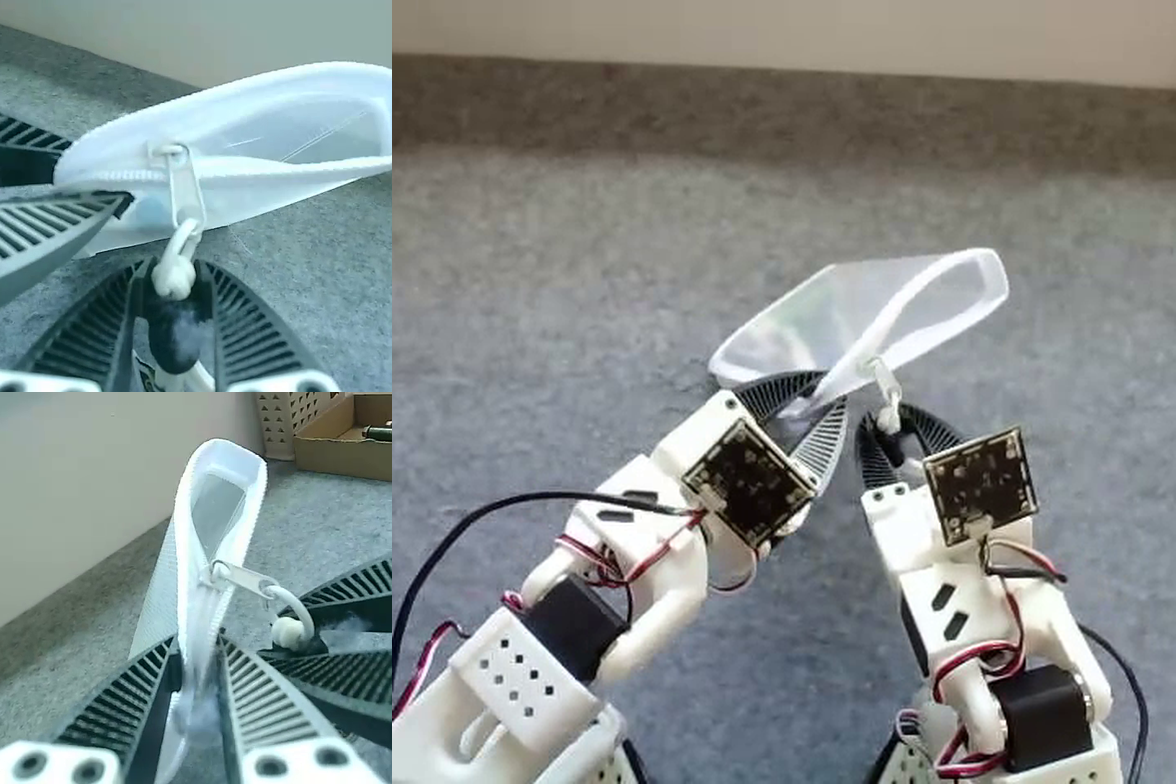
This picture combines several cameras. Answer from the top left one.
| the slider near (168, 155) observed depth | 4.8in |
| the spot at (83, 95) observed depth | 17.6in |
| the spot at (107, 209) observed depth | 4.1in |
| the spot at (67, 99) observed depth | 17.1in |
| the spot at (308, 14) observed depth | 16.3in |
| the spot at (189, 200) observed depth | 4.8in |
